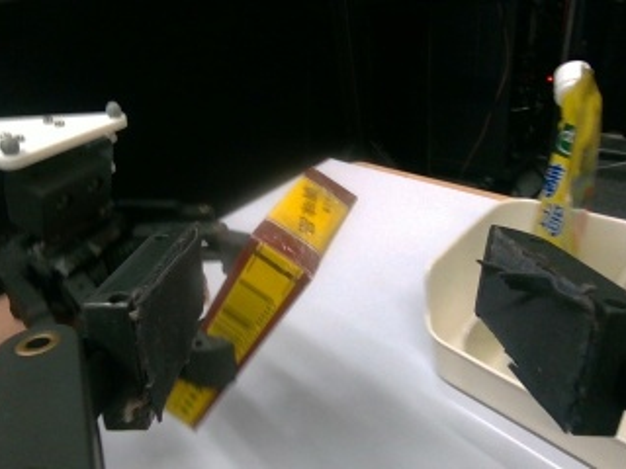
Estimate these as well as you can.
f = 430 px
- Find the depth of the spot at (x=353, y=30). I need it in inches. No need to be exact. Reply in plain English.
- The spot at (x=353, y=30) lies at roughly 57 in from the camera.
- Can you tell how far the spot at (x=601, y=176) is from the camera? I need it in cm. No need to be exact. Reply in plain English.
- The spot at (x=601, y=176) has a depth from the camera of 168 cm.
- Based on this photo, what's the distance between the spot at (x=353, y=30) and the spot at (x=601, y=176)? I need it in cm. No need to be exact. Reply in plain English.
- distance from the spot at (x=353, y=30) to the spot at (x=601, y=176) is roughly 111 cm
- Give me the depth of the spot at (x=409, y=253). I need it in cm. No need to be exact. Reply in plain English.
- The spot at (x=409, y=253) sits 46 cm from the camera.
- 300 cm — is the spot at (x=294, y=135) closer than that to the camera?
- Yes.
